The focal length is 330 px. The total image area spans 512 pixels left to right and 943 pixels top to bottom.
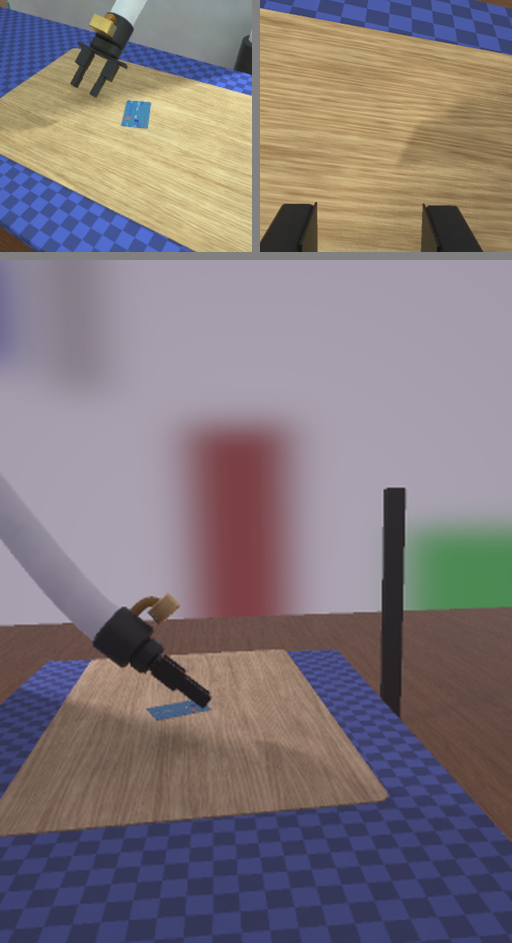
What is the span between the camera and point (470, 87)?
0.246 m

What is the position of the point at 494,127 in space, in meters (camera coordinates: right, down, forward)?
(0.073, 0.000, 0.227)

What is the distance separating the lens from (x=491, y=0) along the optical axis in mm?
1938

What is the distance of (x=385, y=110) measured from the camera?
8.33 inches

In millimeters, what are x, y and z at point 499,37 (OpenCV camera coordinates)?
(105, -82, 302)

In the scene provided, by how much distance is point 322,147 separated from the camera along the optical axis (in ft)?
0.603

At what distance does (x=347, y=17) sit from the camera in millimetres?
265

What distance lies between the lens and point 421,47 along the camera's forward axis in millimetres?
261

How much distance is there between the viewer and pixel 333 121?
19.6 cm

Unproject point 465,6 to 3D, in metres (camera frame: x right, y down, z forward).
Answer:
(0.079, -0.120, 0.323)

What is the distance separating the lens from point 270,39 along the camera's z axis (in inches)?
8.85

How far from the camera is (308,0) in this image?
0.876 ft
